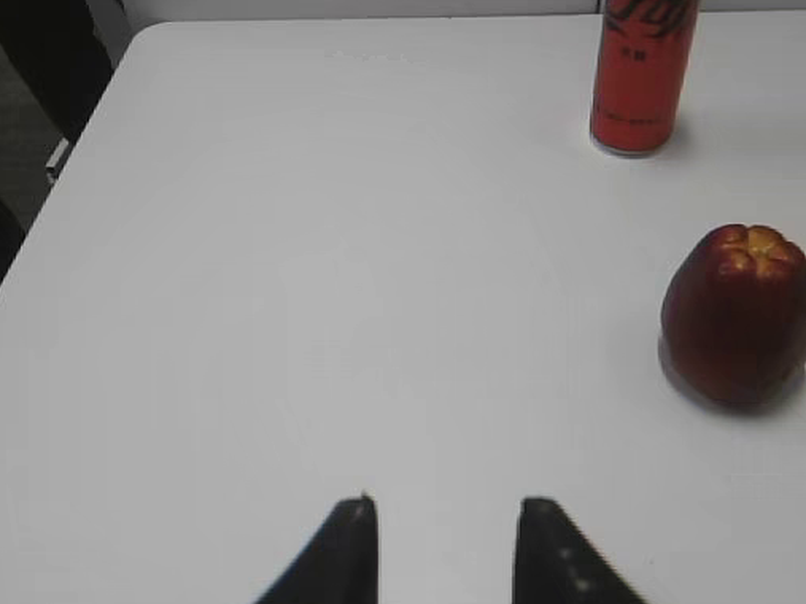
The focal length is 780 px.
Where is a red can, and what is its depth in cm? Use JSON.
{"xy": [643, 73], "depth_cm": 46.6}
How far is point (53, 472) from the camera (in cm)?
36.8
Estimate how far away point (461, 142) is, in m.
0.523
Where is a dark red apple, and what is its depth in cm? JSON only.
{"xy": [740, 317], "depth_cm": 34.1}
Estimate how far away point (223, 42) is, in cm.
61.0
